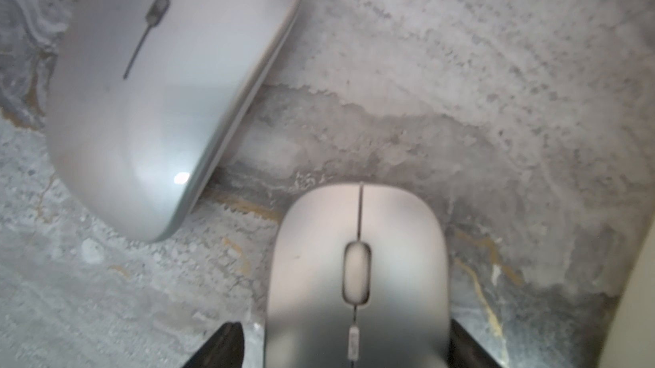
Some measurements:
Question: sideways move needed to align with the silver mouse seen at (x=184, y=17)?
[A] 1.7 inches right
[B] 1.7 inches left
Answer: B

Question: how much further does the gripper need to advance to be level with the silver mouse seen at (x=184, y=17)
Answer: 0.8 inches

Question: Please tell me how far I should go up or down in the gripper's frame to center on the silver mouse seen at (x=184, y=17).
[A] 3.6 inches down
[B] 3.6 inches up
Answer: B

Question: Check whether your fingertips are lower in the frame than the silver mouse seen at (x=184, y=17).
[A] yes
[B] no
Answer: A

